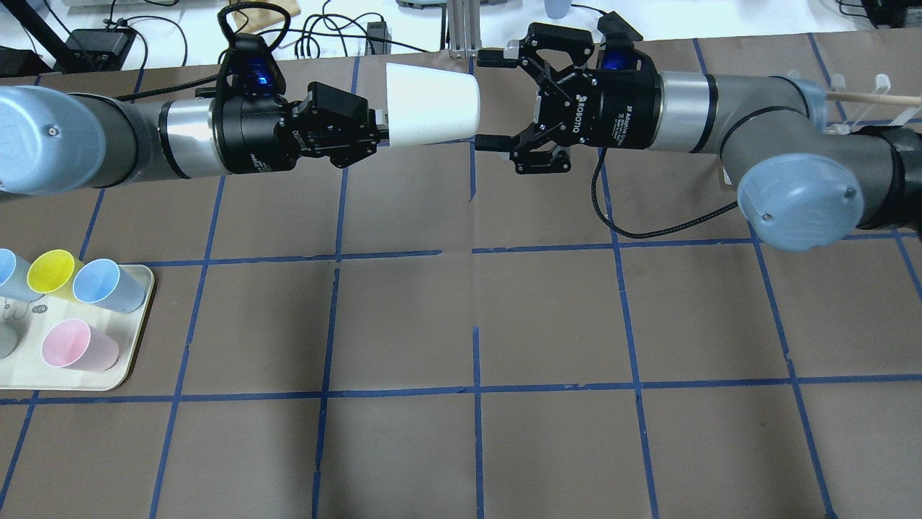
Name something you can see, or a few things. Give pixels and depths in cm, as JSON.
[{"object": "blue cup on desk", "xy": [556, 9], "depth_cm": 118.8}, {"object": "pink plastic cup", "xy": [73, 344], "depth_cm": 81.3}, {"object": "aluminium frame post", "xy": [464, 15], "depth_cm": 97.0}, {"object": "cream white plastic cup", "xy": [10, 330], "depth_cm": 85.5}]
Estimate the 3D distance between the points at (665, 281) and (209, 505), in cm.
78.6
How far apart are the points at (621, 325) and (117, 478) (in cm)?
81.3
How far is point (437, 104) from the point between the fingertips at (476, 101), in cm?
6.7
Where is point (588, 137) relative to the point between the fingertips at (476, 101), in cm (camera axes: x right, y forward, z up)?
10.9, -1.2, -3.8
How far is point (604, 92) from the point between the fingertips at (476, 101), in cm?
12.5
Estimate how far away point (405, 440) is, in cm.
76.1
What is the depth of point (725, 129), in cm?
46.0
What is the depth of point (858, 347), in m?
0.781
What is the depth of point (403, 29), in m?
1.224
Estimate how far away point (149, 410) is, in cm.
79.8
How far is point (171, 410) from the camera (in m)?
0.799
